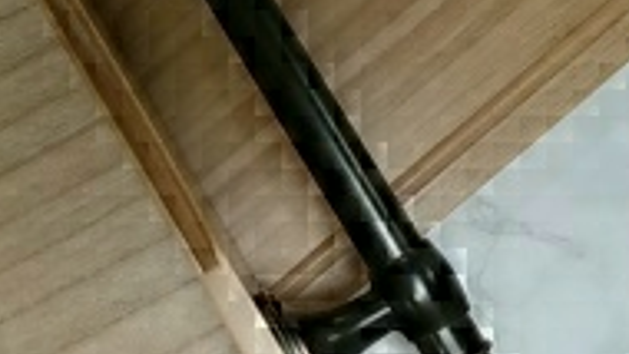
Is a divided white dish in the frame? no
